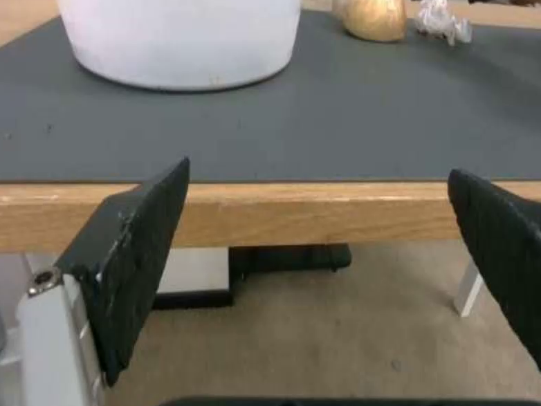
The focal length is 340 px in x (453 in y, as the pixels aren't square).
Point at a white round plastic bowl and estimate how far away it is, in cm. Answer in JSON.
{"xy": [173, 10], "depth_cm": 21.6}
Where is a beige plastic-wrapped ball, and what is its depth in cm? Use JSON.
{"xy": [373, 11], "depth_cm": 39.8}
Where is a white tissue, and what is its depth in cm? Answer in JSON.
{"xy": [436, 20], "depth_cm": 44.6}
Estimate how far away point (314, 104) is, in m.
0.258
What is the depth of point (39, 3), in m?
0.411
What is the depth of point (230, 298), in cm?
109.8
